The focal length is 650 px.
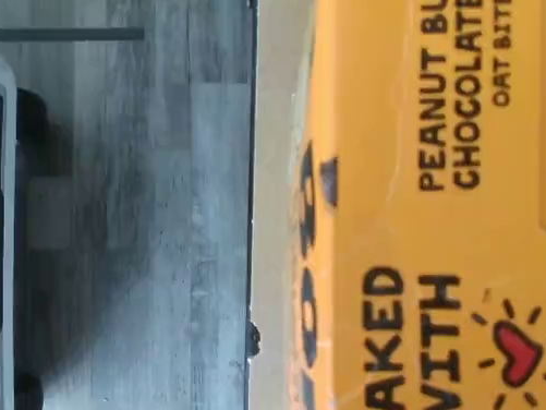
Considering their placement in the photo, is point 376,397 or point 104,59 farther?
point 104,59

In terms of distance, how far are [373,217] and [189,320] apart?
0.888 metres

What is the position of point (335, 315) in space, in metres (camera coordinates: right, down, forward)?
(0.010, 0.018, 0.104)

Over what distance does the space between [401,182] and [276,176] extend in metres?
0.151

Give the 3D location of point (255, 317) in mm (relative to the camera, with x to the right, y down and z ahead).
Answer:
(-7, 43, 251)

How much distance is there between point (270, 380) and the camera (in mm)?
248

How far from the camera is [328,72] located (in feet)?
0.352

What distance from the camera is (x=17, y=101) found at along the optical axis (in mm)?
839

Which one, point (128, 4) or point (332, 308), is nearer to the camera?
point (332, 308)

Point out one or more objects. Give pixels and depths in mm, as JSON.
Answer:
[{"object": "floor", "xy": [155, 229], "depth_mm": 976}, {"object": "orange box", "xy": [438, 239], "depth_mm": 104}]

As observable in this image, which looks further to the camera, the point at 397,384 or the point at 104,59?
the point at 104,59

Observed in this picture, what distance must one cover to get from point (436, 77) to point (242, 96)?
908 millimetres

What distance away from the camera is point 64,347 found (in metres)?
0.955

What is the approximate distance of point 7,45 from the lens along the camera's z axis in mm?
993

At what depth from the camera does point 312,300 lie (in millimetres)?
115

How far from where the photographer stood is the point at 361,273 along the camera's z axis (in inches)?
4.09

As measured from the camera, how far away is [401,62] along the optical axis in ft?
0.346

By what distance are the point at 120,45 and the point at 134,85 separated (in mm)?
64
